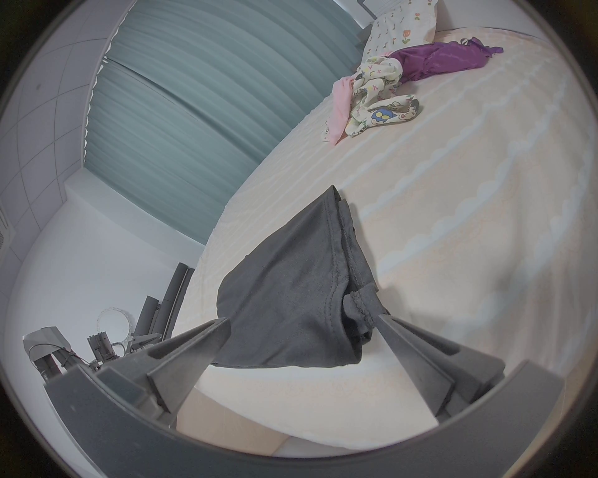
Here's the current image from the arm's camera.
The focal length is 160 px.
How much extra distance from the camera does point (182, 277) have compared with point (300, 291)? about 1.815 meters
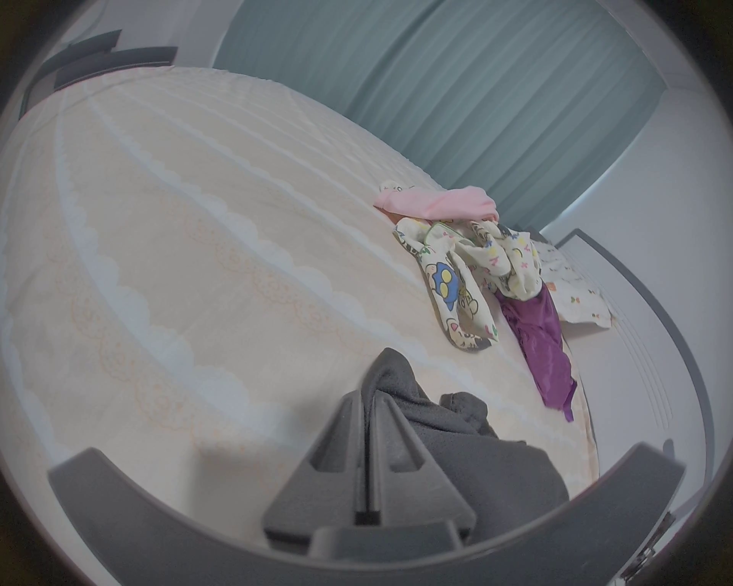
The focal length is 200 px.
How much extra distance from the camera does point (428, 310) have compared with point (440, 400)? about 0.052 meters
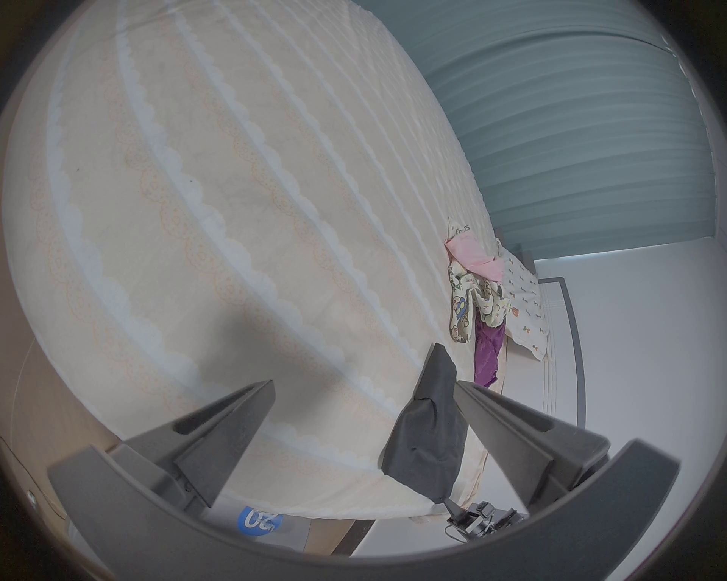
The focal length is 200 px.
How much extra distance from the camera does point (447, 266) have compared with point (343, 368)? about 0.214 meters
